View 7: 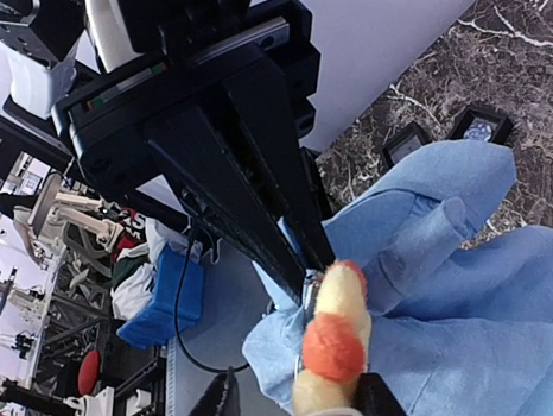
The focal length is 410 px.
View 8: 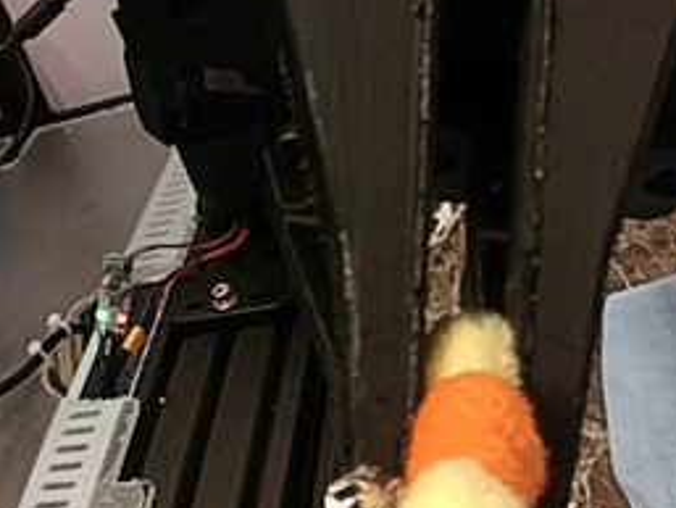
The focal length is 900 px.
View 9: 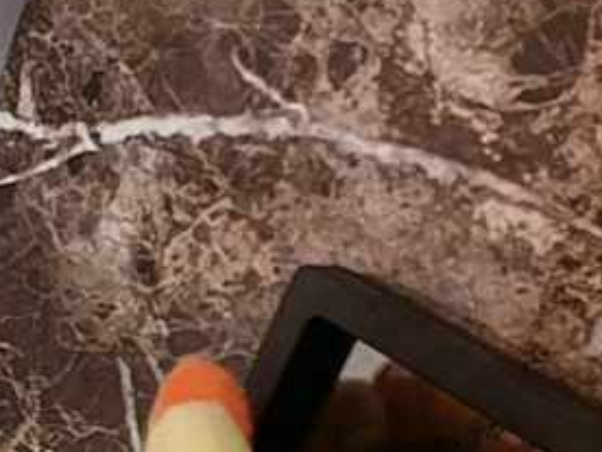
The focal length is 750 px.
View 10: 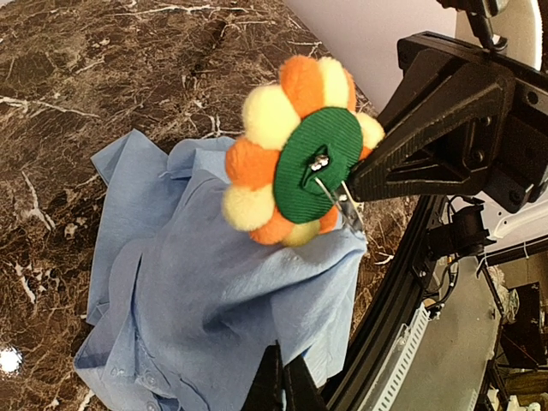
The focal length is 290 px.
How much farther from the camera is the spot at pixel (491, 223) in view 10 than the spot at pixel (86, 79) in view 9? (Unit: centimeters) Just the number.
20.7
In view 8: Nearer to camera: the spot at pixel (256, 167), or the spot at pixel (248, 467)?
spot at pixel (248, 467)
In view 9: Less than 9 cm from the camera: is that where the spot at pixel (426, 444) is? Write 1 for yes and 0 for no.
0
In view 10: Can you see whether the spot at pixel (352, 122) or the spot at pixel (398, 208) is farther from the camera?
spot at pixel (398, 208)
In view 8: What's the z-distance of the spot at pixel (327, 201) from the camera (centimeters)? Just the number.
8.8
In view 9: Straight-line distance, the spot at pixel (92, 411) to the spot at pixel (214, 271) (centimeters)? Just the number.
5.0
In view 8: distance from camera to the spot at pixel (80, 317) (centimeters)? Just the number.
47.9
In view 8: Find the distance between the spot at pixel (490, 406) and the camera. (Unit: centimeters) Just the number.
7.5
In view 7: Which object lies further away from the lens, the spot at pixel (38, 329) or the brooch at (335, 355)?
spot at pixel (38, 329)
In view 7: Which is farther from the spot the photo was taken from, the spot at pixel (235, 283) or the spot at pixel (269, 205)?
spot at pixel (235, 283)
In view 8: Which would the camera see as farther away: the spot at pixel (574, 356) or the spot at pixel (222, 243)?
spot at pixel (222, 243)
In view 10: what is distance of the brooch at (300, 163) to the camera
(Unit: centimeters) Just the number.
8.9
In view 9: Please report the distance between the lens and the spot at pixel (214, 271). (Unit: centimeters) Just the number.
15.8
